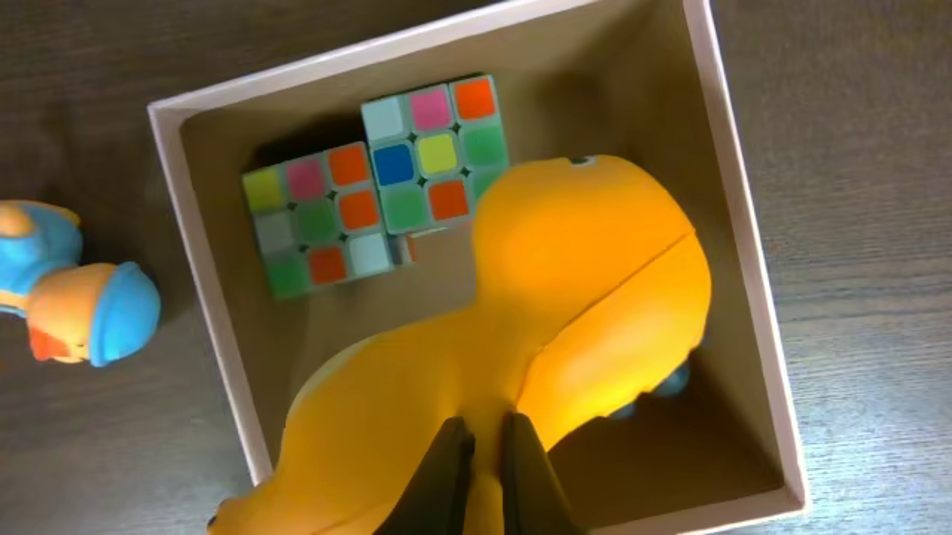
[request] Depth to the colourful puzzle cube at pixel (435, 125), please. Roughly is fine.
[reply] 0.20 metres.
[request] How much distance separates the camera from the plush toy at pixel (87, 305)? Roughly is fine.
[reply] 0.23 metres.
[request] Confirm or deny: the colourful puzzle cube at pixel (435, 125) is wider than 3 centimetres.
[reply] Yes.
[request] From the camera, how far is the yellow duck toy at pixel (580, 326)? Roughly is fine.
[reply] 0.11 metres.
